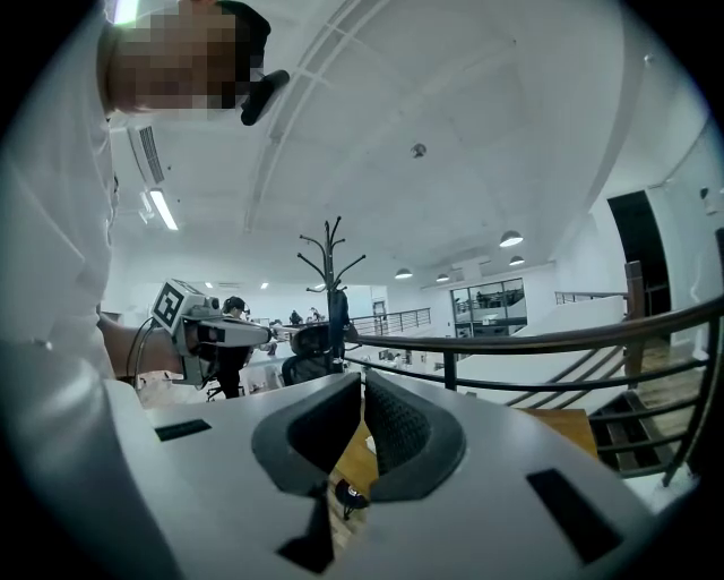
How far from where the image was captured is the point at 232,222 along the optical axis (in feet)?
10.36

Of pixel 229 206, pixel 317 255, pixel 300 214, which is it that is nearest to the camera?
pixel 229 206

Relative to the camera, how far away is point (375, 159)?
7.942ft

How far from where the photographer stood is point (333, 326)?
2.613ft

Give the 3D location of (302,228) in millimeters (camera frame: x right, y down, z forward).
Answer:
(-1591, -1596, 4182)

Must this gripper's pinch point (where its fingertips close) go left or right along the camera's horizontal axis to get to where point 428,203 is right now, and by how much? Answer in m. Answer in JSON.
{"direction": "right", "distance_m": 1.467}

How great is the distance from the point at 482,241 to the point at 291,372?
631.4 cm

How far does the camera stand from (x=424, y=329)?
6292mm

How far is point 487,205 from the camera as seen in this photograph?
129.80 inches

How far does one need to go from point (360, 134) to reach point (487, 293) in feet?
22.01

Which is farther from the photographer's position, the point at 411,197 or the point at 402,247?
the point at 402,247

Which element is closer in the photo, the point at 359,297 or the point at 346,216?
the point at 346,216

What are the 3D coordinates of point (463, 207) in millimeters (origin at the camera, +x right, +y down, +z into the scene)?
(2364, -1944, 3521)

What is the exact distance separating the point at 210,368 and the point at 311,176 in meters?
3.29

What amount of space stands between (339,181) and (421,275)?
183.26 inches

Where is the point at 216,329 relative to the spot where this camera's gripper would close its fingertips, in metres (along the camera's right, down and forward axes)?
(-0.204, 0.004, 0.092)

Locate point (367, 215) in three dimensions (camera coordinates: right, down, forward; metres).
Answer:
(0.080, -1.797, 3.981)

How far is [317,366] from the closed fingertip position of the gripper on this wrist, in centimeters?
95.4

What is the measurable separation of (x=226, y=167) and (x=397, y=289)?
226.53 inches

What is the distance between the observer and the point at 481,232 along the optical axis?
4.43 m

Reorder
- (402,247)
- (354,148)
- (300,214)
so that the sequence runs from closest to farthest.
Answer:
(354,148)
(300,214)
(402,247)

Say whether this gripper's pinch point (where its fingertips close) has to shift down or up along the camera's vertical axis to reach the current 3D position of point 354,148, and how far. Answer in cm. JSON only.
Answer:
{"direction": "up", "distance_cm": 222.6}

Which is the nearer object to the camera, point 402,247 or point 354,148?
point 354,148

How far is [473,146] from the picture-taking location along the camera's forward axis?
1978mm

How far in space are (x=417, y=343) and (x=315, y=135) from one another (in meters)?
2.83

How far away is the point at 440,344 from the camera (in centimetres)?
84.5

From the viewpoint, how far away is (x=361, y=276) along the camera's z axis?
17.760 ft
